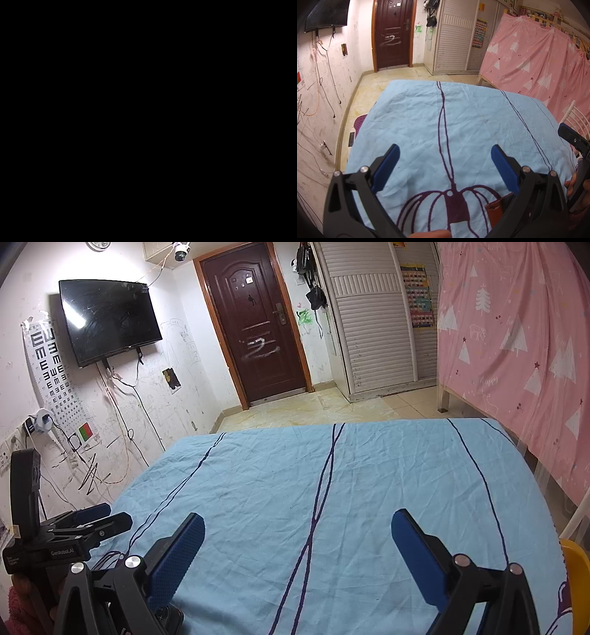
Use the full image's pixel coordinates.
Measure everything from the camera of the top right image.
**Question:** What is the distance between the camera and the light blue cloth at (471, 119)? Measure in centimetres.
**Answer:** 21.9

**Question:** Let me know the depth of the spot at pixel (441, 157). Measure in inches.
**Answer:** 5.8

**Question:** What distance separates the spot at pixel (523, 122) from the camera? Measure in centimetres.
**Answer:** 24.0

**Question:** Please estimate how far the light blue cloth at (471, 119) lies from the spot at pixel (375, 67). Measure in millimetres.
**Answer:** 2601

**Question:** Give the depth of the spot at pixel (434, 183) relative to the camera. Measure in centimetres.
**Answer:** 11.9

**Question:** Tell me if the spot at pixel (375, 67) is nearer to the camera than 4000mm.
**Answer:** Yes

